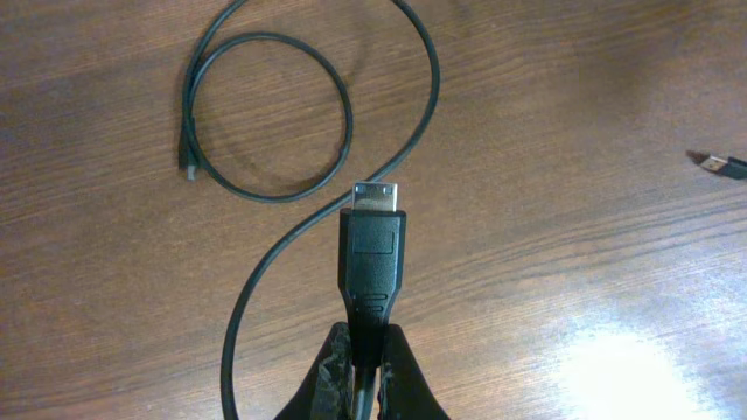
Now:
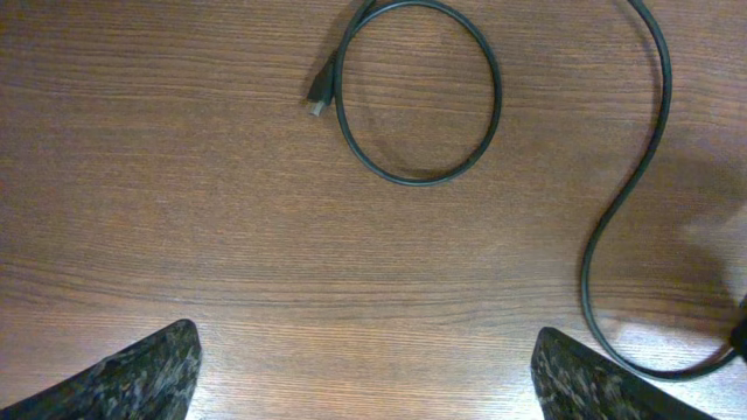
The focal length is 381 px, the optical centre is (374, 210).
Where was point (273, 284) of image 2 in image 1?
[203, 346]
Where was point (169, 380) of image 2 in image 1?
on the gripper
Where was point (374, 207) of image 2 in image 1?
[270, 245]
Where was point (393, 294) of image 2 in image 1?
[316, 320]
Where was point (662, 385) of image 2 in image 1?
[599, 324]
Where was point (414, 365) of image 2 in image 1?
hidden
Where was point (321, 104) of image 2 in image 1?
[192, 168]
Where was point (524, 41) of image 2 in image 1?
[357, 50]
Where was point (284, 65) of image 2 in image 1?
[149, 145]
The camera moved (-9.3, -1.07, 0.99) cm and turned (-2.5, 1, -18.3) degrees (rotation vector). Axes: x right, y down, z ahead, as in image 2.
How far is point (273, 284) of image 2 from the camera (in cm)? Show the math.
Same point in image 1: (203, 346)
Lens distortion: small
Without the rotation = (203, 346) rotated by (2.5, -1, 18.3) degrees = (166, 268)
Shift in x = 166 - 273 = -107 px
Pixels from centre = 166 - 374 = -208 px
Depth = (focal length · move right - pixels from centre · move ahead) / shift = (381 · (-9.3) - (-208) · 0.99) / (-107) = (-3543.3 - (-205.92)) / (-107) = -3337.38 / (-107) = 31.2 cm
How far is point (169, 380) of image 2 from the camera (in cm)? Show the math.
Same point in image 1: it moves with the camera, so can't triangulate
Depth ≈ 8.0 cm
